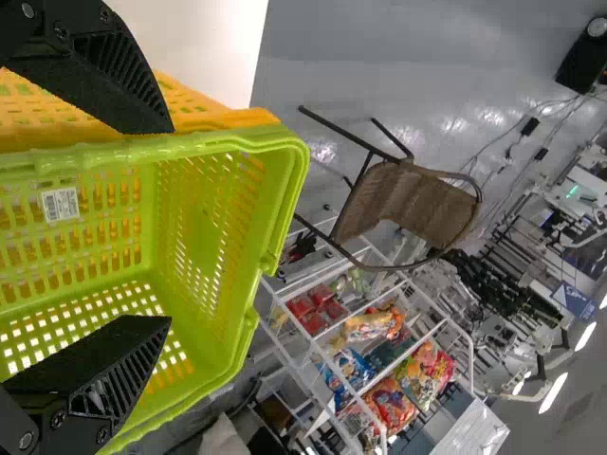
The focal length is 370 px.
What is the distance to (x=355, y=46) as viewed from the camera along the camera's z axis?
5.146 feet

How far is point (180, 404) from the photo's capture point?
432mm

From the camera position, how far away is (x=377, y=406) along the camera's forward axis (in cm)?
163.1

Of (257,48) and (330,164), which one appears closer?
(257,48)

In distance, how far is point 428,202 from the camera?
1776 millimetres

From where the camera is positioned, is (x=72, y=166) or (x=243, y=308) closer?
(x=72, y=166)

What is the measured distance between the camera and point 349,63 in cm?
160.6

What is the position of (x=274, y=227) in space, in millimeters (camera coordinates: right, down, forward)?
(-24, 3, 317)

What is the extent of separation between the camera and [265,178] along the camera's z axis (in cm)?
30.2

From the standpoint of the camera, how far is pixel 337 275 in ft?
6.736

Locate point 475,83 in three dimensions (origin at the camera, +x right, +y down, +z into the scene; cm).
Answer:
(117.3, -95.3, 251.1)

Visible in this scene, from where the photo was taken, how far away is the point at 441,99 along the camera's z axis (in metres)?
2.347

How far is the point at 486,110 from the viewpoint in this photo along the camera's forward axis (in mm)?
2925

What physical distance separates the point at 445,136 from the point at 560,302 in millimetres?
4559

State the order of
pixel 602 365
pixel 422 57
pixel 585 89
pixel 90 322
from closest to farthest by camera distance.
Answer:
1. pixel 90 322
2. pixel 422 57
3. pixel 585 89
4. pixel 602 365

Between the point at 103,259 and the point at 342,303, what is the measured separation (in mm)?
1708

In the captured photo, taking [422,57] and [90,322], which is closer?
[90,322]

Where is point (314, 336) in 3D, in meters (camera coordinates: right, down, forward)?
(0.055, 0.531, 1.763)

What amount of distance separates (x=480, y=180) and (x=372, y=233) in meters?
1.834

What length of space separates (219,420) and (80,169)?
340.5cm

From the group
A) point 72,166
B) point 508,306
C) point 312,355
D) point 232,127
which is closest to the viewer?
point 72,166

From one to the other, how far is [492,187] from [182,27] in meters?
5.044

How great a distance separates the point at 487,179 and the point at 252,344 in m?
3.211
